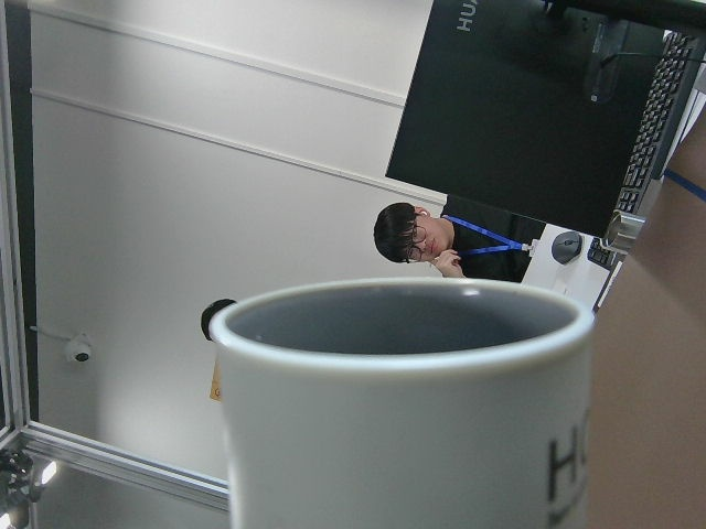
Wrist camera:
* **more remote of the spot at <363, 123> and the spot at <468, 284>:** The spot at <363, 123>
* **depth at the spot at <209, 479>:** 98.3 cm
* **distance camera to the spot at <172, 484>:** 99.0 cm
* **lens-to-spot at <524, 47> distance:** 69.2 cm
* **the spot at <542, 421> camera depth:** 9.6 cm
* **measured distance the spot at <209, 479> to the spot at <363, 123>:** 197.0 cm
